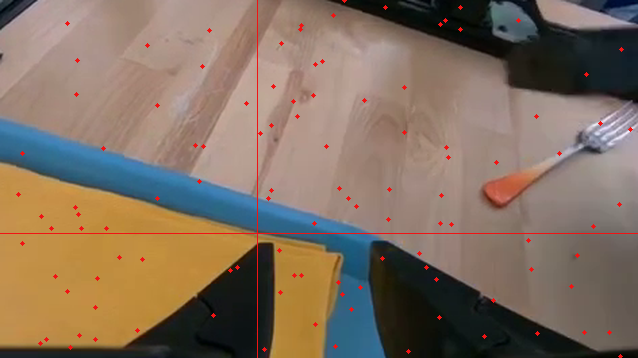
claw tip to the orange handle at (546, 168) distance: 32.0 cm
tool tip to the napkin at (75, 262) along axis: 9.8 cm
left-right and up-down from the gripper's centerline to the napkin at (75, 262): left 11.5 cm; down 6.1 cm
